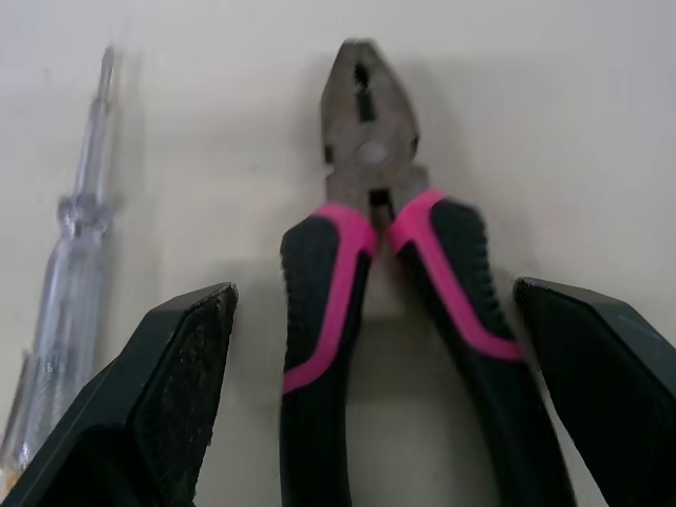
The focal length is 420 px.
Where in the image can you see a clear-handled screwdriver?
(79, 244)

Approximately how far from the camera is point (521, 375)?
3.26 inches

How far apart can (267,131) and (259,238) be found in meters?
0.04

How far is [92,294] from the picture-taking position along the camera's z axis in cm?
10.3

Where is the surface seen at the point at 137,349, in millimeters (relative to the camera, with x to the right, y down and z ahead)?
(-32, 15, 65)

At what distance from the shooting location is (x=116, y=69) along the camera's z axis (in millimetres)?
134

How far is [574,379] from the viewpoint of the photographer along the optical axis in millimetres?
77

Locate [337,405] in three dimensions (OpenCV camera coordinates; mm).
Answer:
(-1, 30, 82)

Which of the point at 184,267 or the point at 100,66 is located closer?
the point at 184,267

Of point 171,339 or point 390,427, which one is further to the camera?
point 390,427

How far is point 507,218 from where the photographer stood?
11.2 cm

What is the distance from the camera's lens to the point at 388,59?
0.13 m

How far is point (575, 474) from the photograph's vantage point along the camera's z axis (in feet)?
0.30

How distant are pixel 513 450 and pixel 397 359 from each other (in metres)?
0.03

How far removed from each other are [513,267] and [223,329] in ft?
0.24

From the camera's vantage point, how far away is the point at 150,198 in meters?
0.12

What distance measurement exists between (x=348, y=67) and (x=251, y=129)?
1.31 inches

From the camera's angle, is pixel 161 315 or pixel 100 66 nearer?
pixel 161 315
